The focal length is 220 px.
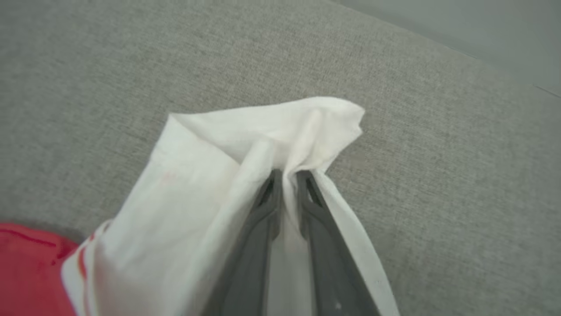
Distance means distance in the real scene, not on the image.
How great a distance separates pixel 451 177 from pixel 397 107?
0.155 ft

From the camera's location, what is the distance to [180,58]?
113 mm

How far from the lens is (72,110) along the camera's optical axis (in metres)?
0.101

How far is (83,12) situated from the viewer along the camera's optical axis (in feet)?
0.370

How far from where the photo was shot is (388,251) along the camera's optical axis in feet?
0.338

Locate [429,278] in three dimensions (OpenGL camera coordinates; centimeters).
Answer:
(7.4, -5.9, -10.3)

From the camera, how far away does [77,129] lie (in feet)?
0.325

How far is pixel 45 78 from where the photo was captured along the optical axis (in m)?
0.102

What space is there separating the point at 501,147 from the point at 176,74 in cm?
18.8

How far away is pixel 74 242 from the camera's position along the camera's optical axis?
0.301 ft

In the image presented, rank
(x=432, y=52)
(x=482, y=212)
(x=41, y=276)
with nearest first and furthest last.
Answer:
(x=41, y=276), (x=482, y=212), (x=432, y=52)

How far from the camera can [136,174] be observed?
9.8 cm

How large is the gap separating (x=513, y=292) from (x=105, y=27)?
260 millimetres

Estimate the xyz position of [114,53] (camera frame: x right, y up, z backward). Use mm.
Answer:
(-85, 54, -109)

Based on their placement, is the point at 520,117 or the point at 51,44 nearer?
the point at 51,44

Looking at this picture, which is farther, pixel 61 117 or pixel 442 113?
pixel 442 113

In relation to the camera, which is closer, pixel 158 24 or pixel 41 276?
pixel 41 276

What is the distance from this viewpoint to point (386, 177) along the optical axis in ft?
0.362

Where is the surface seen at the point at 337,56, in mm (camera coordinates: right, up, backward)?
(34, 58, -124)

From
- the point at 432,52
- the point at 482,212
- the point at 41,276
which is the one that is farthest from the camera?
the point at 432,52

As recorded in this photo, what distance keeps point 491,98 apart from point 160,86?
0.195 m

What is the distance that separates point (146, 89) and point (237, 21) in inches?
2.48

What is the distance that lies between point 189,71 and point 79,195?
77 mm
